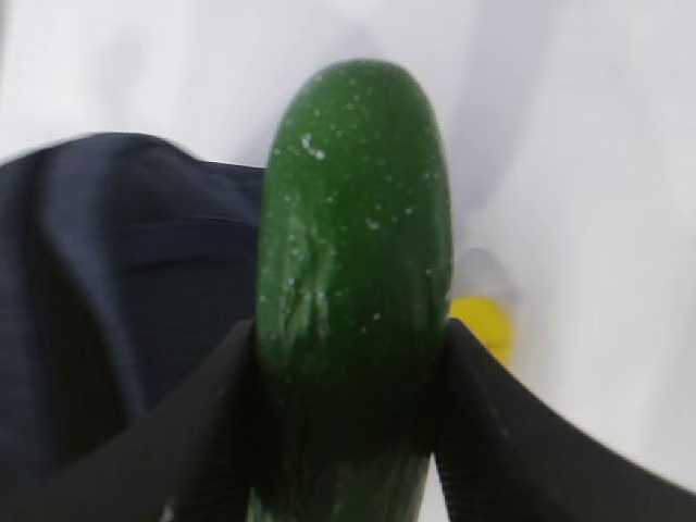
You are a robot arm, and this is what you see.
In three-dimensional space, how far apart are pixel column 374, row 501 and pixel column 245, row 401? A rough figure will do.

It's about 0.03 meters.

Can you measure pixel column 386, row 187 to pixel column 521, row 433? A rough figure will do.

I get 0.04 meters.

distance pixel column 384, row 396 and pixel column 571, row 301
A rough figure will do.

Roughly 0.22 meters in a straight line.

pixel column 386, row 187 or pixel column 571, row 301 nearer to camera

Pixel column 386, row 187 sits closer.

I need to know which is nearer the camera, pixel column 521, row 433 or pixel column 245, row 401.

That's pixel column 521, row 433.

